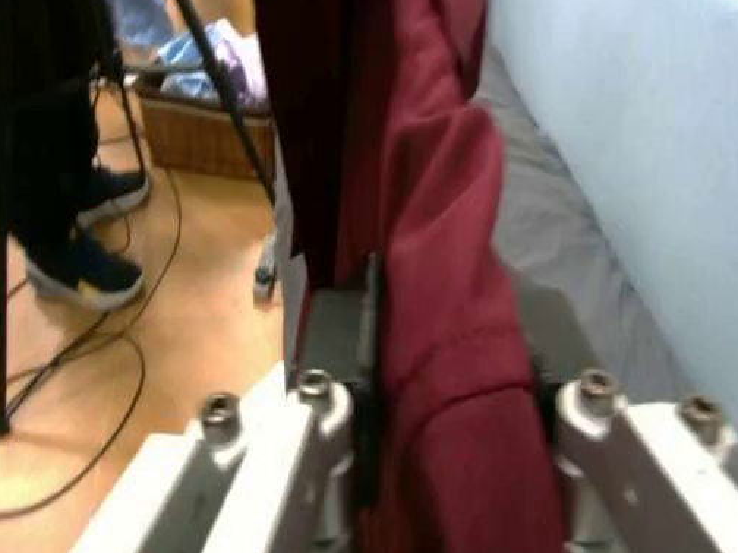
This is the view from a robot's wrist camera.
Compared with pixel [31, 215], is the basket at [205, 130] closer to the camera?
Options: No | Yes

No

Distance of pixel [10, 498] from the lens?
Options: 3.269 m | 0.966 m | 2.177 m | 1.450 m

0.966 m

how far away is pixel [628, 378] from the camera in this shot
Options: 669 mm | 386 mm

669 mm

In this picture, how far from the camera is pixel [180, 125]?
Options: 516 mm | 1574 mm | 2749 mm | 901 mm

1574 mm

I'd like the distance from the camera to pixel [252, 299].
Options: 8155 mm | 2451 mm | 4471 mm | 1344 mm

1344 mm

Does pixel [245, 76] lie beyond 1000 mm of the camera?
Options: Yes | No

Yes

